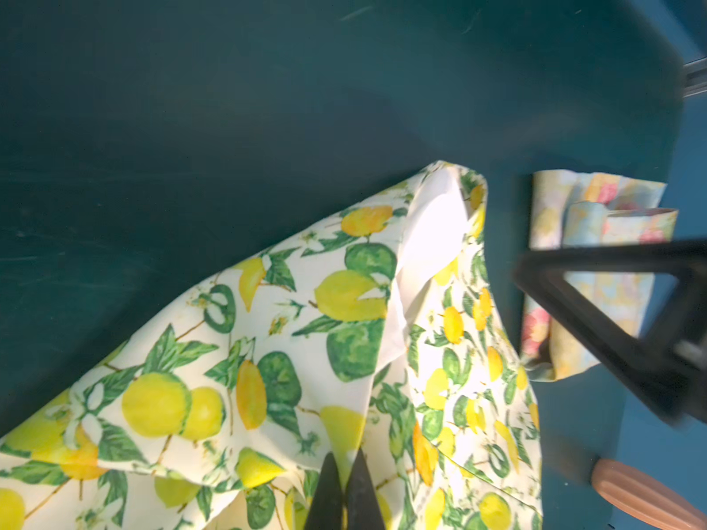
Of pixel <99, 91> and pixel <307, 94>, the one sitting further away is pixel <307, 94>.
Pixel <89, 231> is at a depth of 11.6cm.
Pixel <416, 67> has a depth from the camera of 18.9cm.
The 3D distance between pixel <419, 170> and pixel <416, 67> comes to 5.8cm.
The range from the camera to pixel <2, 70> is 9.9cm.
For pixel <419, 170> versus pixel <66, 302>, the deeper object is pixel <419, 170>.
